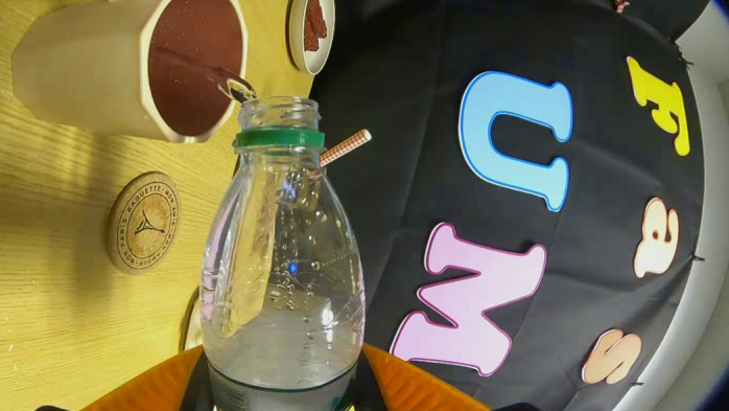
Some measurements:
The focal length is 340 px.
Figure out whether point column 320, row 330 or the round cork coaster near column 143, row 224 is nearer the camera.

Point column 320, row 330 is closer to the camera.

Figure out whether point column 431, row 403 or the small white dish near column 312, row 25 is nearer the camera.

Point column 431, row 403 is closer to the camera.

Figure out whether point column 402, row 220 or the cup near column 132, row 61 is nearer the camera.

The cup near column 132, row 61 is closer to the camera.

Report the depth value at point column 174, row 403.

About 0.077m from the camera.

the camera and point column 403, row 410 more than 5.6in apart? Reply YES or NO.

NO

